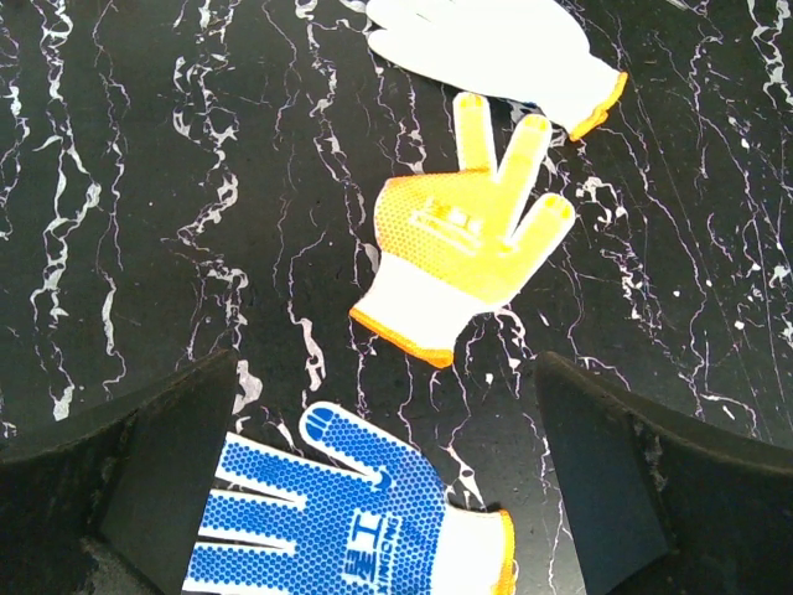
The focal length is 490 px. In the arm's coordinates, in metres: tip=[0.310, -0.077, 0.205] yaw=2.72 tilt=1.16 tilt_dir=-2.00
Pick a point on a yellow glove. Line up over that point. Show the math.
Yellow glove: at (461, 253)
Going straight down, the gripper lands at: (379, 409)
Gap right in the image ~ 0.055 m
Gap up in the image ~ 0.106 m
Image right, in the arm's axes = (cos(yaw), sin(yaw)) = (cos(2.72), sin(2.72)) = (-0.912, 0.409)
Image up, in the arm's axes = (-sin(yaw), cos(yaw)) = (-0.409, -0.912)
Move = gap right * image right + gap up * image up = 0.055 * (-0.912, 0.409) + 0.106 * (-0.409, -0.912) = (-0.094, -0.074) m
Target = tip + move = (0.310, -0.077) + (-0.094, -0.074) = (0.216, -0.151) m
Distance to move = sqrt((-0.094)**2 + (-0.074)**2) = 0.120 m
Lined up already (within 0.02 m)? 0.120 >= 0.02, so no
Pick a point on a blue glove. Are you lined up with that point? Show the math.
Blue glove: at (369, 529)
Going straight down, the gripper lands at: (379, 409)
Gap right in the image ~ -0.005 m
Gap up in the image ~ -0.076 m
Image right, in the arm's axes = (cos(yaw), sin(yaw)) = (cos(2.72), sin(2.72)) = (-0.912, 0.409)
Image up, in the arm's axes = (-sin(yaw), cos(yaw)) = (-0.409, -0.912)
Move = gap right * image right + gap up * image up = -0.005 * (-0.912, 0.409) + (-0.076) * (-0.409, -0.912) = (0.036, 0.067) m
Target = tip + move = (0.310, -0.077) + (0.036, 0.067) = (0.346, -0.010) m
Distance to move = sqrt(0.036**2 + 0.067**2) = 0.076 m
Lined up (within 0.02 m)? 0.076 >= 0.02, so no
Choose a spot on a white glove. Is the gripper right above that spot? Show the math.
White glove: at (518, 50)
Going straight down, the gripper lands at: (379, 409)
Gap right in the image ~ 0.110 m
Gap up in the image ~ 0.292 m
Image right, in the arm's axes = (cos(yaw), sin(yaw)) = (cos(2.72), sin(2.72)) = (-0.912, 0.409)
Image up, in the arm's axes = (-sin(yaw), cos(yaw)) = (-0.409, -0.912)
Move = gap right * image right + gap up * image up = 0.110 * (-0.912, 0.409) + 0.292 * (-0.409, -0.912) = (-0.220, -0.221) m
Target = tip + move = (0.310, -0.077) + (-0.220, -0.221) = (0.090, -0.298) m
Distance to move = sqrt((-0.220)**2 + (-0.221)**2) = 0.312 m
Lined up (within 0.02 m)? 0.312 >= 0.02, so no
